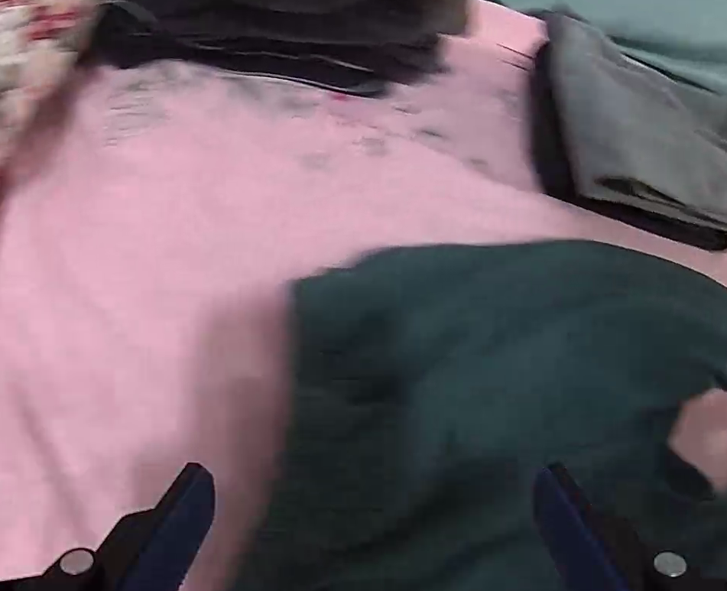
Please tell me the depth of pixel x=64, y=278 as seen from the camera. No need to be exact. 22 centimeters
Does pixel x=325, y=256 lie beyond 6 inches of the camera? yes
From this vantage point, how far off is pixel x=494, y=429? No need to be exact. 22 centimeters
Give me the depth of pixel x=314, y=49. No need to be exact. 32 centimeters
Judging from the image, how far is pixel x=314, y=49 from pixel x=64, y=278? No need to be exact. 23 centimeters
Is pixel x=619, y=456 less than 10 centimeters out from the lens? no
